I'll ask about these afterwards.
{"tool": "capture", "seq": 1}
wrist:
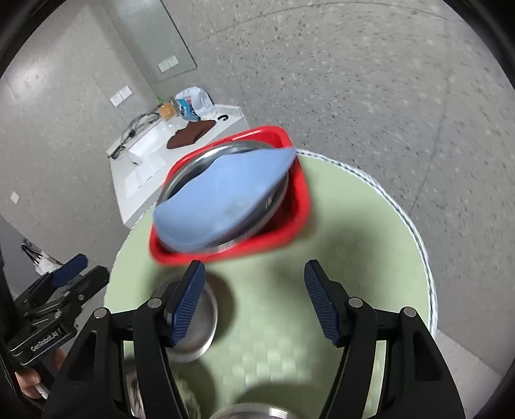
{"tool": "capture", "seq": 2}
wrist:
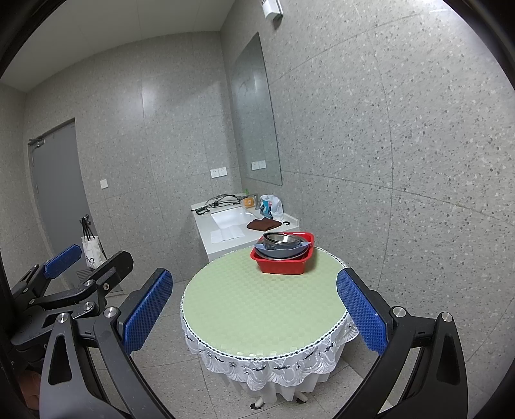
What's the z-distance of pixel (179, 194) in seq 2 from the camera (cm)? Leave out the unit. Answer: 195.4
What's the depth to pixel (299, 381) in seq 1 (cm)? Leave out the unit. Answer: 16.4
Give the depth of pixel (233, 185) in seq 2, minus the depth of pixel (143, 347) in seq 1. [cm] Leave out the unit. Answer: 209.0
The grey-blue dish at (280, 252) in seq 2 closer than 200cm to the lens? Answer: yes
